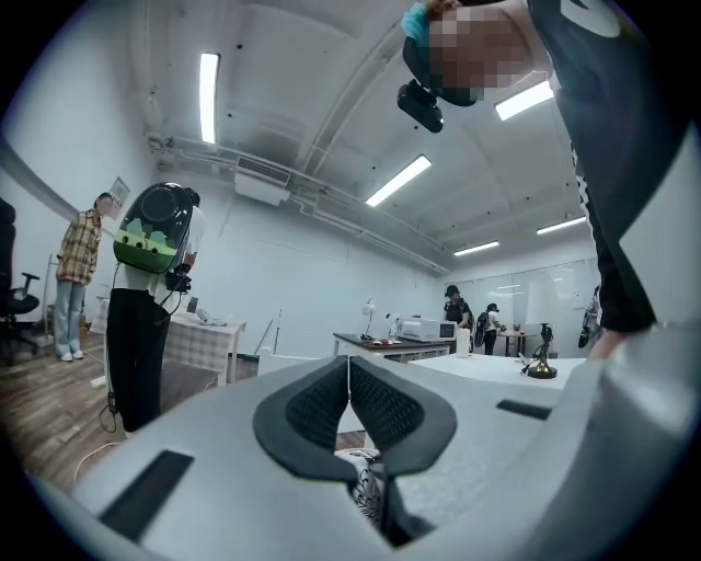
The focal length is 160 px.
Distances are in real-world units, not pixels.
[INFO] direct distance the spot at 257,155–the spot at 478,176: 4.2 m
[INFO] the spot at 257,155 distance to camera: 2.3 m
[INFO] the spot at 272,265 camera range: 2.9 m
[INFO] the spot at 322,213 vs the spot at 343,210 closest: the spot at 322,213
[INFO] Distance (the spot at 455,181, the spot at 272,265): 4.0 m
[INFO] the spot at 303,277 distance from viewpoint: 3.2 m
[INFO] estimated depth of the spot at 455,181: 2.7 m
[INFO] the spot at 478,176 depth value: 2.4 m
